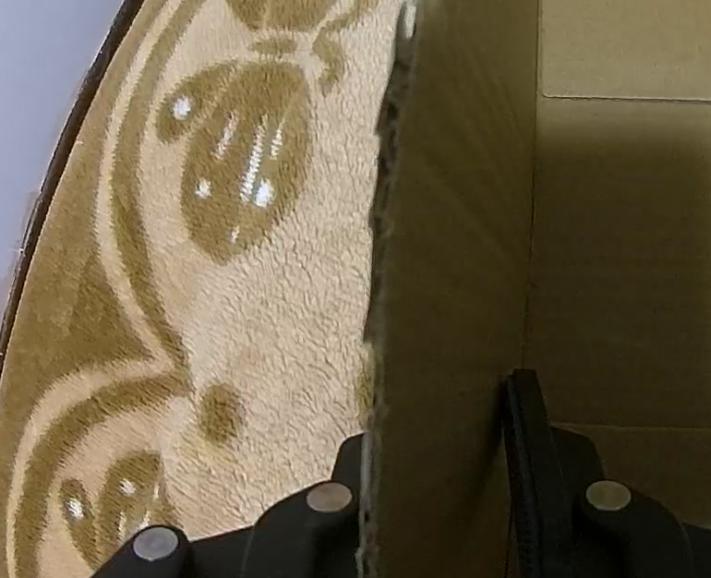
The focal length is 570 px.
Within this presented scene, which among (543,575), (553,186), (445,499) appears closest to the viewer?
(543,575)

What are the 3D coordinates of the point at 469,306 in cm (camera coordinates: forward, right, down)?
(9.5, 1.9, 0.3)

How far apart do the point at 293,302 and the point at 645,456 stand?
0.13m

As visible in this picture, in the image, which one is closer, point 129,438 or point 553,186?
point 553,186

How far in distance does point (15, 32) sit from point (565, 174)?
1.05 metres

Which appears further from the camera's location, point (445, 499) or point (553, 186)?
point (553, 186)

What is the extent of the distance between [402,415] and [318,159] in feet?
0.55

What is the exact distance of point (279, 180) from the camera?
0.23 metres

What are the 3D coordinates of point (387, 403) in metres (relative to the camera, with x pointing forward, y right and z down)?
(0.064, 0.003, 0.013)

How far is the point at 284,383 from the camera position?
21.1 cm

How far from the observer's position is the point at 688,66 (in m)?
0.15

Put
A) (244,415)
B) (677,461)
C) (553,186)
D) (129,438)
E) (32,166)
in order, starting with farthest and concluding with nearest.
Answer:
(32,166) > (129,438) > (244,415) > (553,186) > (677,461)

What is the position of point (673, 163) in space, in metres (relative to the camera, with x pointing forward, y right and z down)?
(0.148, 0.094, -0.037)

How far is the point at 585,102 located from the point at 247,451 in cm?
17.6

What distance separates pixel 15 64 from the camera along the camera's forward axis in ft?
2.79

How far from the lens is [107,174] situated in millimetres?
297

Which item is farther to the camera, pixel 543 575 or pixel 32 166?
pixel 32 166

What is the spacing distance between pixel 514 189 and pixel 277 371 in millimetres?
121

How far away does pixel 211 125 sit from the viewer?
0.851 feet

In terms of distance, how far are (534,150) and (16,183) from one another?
1068 millimetres

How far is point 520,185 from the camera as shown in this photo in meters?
0.14

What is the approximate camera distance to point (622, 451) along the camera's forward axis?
0.472 ft

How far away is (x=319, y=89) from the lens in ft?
0.75
